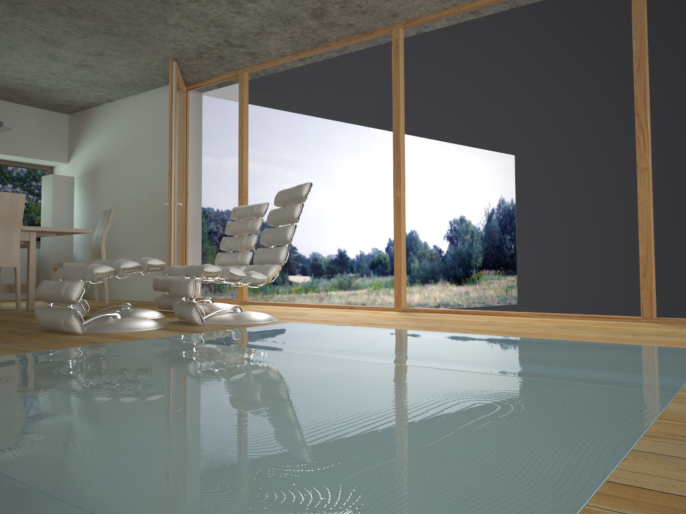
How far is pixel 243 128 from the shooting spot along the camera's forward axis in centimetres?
615

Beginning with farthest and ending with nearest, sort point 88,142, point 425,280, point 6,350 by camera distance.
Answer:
1. point 88,142
2. point 425,280
3. point 6,350

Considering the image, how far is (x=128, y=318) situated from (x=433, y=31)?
3263mm

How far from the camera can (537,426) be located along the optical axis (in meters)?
1.34

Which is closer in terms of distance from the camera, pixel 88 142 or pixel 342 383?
pixel 342 383

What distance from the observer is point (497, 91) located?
4539 millimetres

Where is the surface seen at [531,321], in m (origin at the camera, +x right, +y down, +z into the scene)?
(1.26, 0.55, 3.98)

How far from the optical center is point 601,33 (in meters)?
4.10

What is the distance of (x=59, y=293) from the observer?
3304 mm

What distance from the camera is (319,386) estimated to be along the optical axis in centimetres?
182

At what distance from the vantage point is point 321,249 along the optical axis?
18.0 feet

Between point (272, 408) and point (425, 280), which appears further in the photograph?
point (425, 280)

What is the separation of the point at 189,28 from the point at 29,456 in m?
4.64

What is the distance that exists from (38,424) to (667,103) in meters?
3.96

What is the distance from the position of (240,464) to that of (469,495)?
418 mm

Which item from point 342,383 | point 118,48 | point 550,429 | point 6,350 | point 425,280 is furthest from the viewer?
point 118,48

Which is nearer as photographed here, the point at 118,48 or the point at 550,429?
the point at 550,429

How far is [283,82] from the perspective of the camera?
19.2 ft

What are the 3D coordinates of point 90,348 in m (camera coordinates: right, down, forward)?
(-1.16, 0.50, 2.73)

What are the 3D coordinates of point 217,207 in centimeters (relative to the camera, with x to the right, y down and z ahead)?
(-440, -112, 2081)

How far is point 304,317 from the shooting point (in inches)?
173

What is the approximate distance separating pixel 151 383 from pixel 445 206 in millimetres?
3294

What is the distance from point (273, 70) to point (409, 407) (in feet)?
16.3
